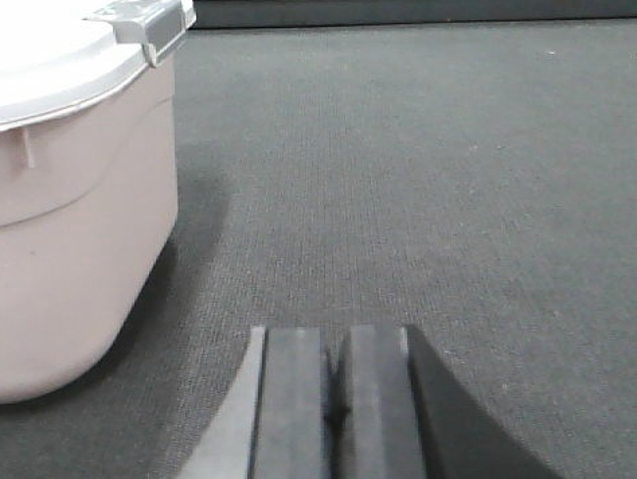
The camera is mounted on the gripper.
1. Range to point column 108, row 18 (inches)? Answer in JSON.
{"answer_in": 11.3}
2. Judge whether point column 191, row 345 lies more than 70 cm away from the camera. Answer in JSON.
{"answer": false}
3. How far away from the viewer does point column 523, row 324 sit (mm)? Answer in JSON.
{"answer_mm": 336}
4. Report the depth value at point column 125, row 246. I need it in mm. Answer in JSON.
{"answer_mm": 300}
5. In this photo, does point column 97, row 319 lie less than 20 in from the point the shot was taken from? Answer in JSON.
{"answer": true}
